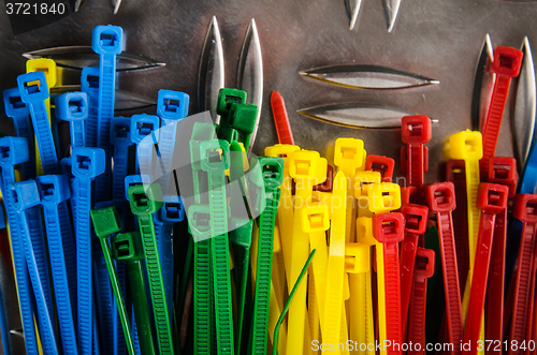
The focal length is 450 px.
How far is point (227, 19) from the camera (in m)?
0.096
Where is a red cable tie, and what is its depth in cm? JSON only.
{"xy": [409, 253], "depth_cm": 8.7}
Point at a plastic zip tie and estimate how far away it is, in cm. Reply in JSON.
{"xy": [498, 251], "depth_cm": 9.3}
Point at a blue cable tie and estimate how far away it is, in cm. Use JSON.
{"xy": [106, 98], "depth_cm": 8.6}
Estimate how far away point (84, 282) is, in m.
0.083
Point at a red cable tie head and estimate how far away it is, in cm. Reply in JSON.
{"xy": [504, 173], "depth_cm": 9.3}
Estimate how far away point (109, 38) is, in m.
0.088
